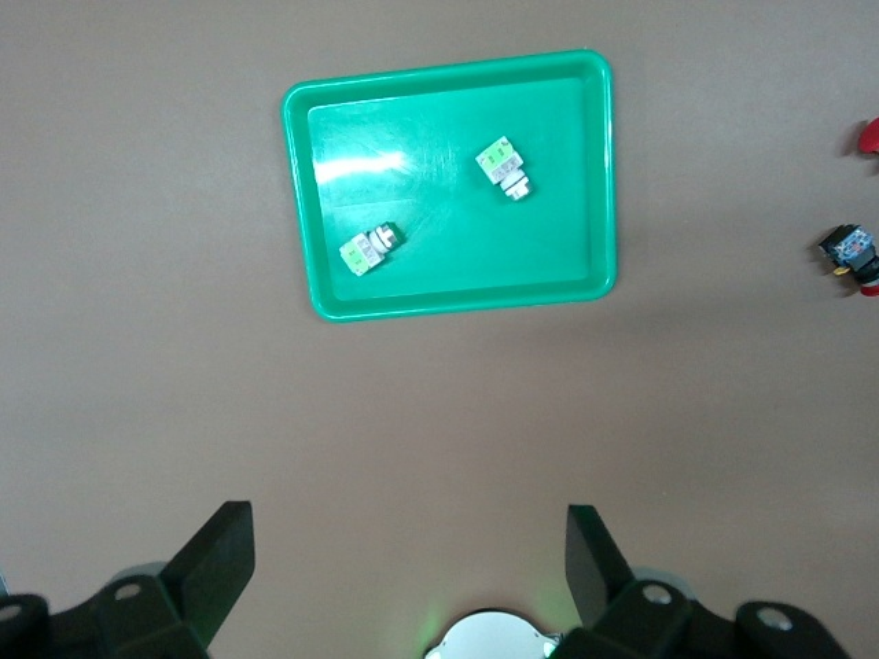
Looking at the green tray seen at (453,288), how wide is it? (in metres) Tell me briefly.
Approximately 0.337m.

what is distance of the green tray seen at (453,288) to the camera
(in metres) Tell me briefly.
Around 0.611m.

